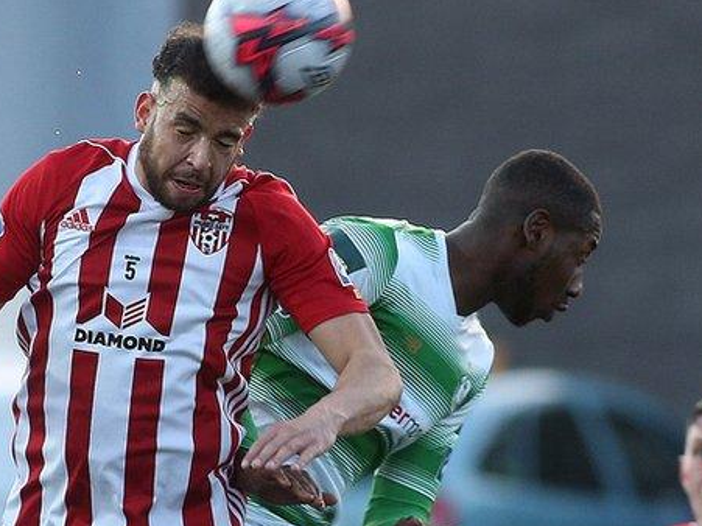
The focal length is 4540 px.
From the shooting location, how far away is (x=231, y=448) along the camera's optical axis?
10927mm

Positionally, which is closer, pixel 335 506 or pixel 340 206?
pixel 335 506

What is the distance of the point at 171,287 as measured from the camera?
1071 centimetres

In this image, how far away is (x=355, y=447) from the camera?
12766 millimetres

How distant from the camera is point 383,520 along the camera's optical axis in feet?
42.6

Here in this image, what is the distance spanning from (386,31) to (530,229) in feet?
85.5

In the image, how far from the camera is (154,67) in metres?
11.1

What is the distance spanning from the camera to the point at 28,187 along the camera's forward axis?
1089cm

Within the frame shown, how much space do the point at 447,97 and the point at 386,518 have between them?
26186 mm

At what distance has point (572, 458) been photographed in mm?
28136

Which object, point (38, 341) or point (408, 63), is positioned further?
point (408, 63)

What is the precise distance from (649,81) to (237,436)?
2822cm

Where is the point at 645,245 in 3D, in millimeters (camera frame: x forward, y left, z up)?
(38710, -2509, 153)

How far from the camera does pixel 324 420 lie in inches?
395

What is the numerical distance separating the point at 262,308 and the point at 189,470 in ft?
1.52

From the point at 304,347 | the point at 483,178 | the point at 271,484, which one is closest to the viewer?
the point at 271,484

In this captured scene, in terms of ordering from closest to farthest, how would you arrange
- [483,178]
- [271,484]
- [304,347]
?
[271,484]
[304,347]
[483,178]

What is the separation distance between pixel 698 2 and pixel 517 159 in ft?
85.2

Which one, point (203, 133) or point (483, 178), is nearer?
point (203, 133)

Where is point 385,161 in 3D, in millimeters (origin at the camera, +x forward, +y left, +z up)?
(38848, -293, 873)

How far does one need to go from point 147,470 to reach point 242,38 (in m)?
1.04

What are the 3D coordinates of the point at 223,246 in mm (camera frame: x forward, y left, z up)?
(10810, 304, 39)

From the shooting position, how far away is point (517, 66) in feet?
128
